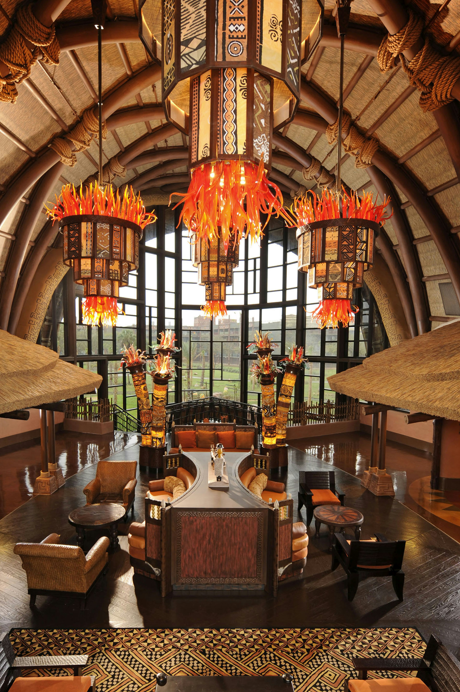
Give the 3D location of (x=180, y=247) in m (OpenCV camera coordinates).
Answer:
(-2.30, -4.49, 19.72)

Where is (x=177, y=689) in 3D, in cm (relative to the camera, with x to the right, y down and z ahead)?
(-41, 273, 311)

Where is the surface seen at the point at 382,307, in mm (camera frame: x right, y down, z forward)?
(4205, -1020, 11960)

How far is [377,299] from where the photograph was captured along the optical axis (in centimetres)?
1208

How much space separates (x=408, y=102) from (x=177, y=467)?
7.17 m

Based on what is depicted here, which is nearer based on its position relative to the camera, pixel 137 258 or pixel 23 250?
pixel 137 258

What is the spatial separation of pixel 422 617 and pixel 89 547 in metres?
4.63

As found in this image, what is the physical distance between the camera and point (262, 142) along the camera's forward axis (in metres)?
1.77

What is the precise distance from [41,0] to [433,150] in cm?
602

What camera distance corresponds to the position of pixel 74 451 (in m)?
11.6

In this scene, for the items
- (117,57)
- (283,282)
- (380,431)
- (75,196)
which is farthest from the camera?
(283,282)

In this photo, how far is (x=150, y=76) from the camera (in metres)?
7.11

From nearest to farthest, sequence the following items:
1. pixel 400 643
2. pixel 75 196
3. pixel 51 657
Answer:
1. pixel 51 657
2. pixel 400 643
3. pixel 75 196

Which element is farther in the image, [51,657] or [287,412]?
[287,412]

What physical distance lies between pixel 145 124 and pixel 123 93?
3786 mm

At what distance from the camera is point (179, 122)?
2.11 m

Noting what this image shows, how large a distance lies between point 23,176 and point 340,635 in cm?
871

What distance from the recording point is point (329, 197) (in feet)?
18.1

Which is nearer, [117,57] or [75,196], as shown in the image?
[75,196]

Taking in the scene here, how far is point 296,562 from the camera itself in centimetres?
548

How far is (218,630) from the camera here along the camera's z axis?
174 inches

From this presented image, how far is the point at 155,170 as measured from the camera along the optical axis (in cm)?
1535

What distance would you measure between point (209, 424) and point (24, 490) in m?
4.42
